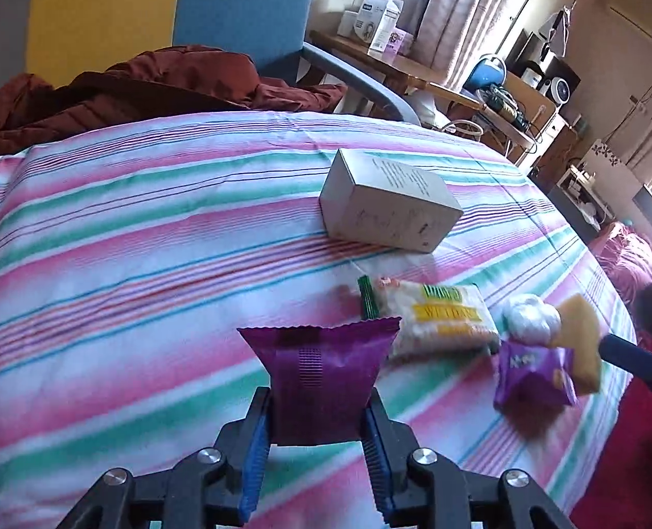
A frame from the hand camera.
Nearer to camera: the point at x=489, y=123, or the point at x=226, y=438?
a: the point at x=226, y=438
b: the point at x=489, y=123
a: the point at x=226, y=438
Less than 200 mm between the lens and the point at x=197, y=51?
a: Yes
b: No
b: No
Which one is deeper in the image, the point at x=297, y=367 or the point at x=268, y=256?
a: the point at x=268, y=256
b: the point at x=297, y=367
a: the point at x=268, y=256
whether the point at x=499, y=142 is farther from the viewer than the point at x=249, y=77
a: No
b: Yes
b: Yes
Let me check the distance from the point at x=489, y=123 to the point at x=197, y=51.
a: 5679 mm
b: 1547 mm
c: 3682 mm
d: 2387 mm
b: 1547 mm
